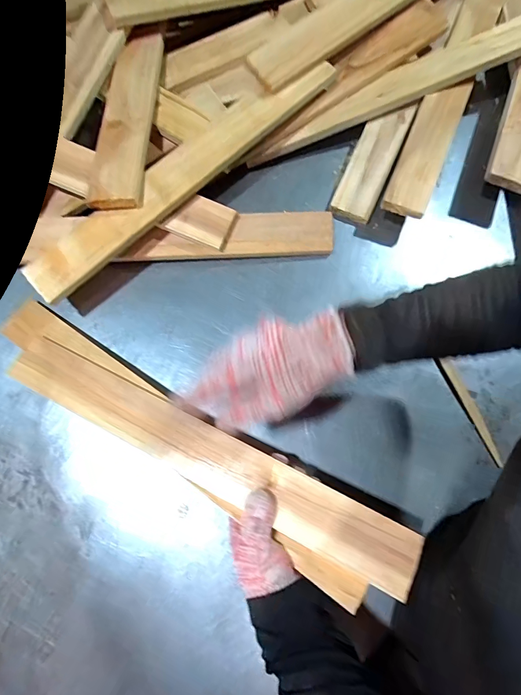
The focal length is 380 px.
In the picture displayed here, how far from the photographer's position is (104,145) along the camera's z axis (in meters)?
0.494

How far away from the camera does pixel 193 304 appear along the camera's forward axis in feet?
1.727

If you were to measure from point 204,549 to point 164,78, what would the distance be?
666 mm

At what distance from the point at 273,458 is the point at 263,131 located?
44.0 centimetres

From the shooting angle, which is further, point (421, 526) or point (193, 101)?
point (193, 101)

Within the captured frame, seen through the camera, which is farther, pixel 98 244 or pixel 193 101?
pixel 193 101

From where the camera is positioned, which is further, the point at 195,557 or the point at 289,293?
the point at 289,293

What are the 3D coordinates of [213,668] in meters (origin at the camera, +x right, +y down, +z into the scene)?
(-0.051, 0.350, 0.413)

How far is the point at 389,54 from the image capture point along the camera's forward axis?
0.576 m

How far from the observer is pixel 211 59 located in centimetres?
59.2

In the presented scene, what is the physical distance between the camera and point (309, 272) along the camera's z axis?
54.9 centimetres

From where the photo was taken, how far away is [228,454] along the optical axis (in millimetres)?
398

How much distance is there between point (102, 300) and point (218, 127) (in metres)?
0.288

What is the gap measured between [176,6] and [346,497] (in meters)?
0.709

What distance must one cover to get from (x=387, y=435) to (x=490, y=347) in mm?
188

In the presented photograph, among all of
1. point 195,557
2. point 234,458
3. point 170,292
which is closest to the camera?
point 234,458

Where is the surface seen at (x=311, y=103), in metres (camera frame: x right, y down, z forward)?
(0.075, -0.360, 0.560)

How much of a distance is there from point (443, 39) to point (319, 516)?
0.714 m

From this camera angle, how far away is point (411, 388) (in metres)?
0.496

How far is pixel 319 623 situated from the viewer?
0.327 metres

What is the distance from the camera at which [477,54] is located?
0.558 metres

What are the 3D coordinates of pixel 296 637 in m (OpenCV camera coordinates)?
(0.030, 0.244, 0.318)

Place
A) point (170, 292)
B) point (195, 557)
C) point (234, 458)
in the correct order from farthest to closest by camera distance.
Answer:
point (170, 292) > point (195, 557) > point (234, 458)
